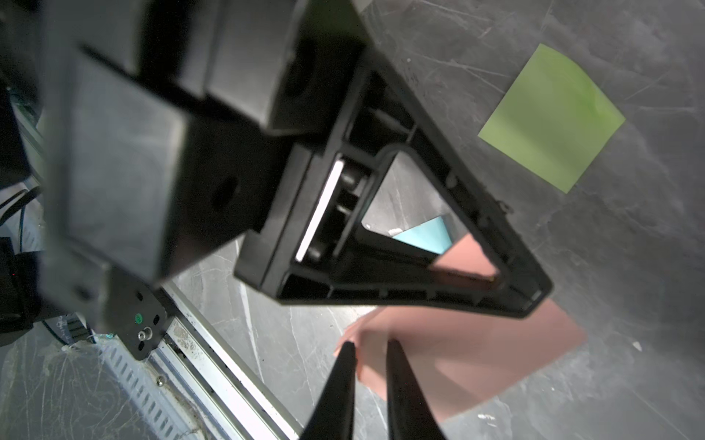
the curled pink page at <471, 353> left-right offset from the fingertips: 3.7 cm to the right
gripper line to the curled pink page at <471, 353>, vertical (wrist cam): 0.8 cm up
camera-to-curled pink page at <471, 353> distance: 8.7 cm
